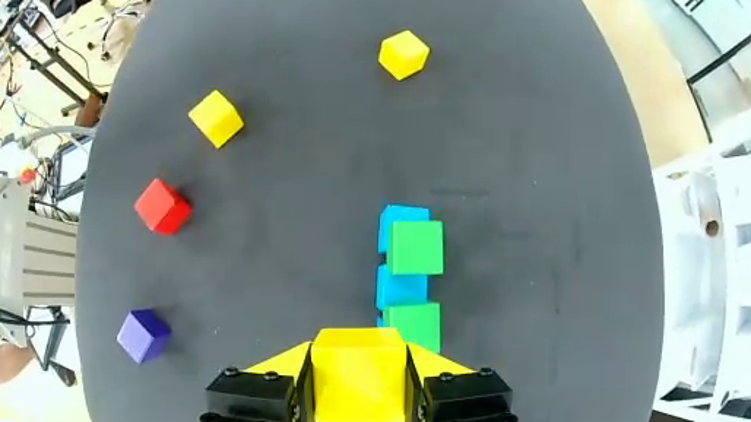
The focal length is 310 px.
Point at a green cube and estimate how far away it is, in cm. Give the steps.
Position in the image: (414, 248)
Edge pixels: (389, 247), (441, 247)
Size in the image = 441 - 389 = 52 px
Physical size: about 3.1 cm
Distance = focal length * physical size / size in the image = 310 * 3.1 / 52 = 18.5 cm
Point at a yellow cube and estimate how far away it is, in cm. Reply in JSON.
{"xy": [405, 54], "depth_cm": 22.8}
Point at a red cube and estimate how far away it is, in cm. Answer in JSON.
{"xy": [161, 205], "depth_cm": 19.0}
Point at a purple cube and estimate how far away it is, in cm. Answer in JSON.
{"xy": [145, 333], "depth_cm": 17.5}
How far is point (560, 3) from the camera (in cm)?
30.4
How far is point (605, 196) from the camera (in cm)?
25.8
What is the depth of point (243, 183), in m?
0.229
